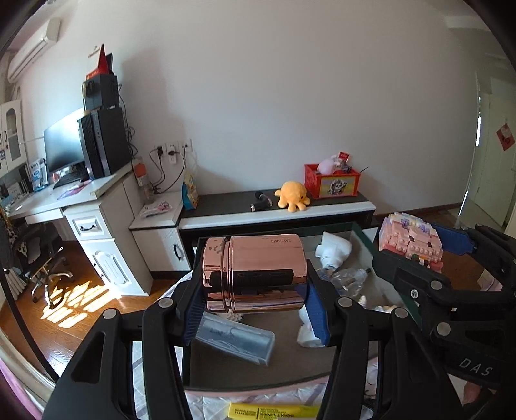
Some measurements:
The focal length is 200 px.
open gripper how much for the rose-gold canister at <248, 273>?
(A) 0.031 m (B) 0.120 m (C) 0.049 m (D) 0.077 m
(C) 0.049 m
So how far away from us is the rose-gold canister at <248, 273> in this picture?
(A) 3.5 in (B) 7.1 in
(A) 3.5 in
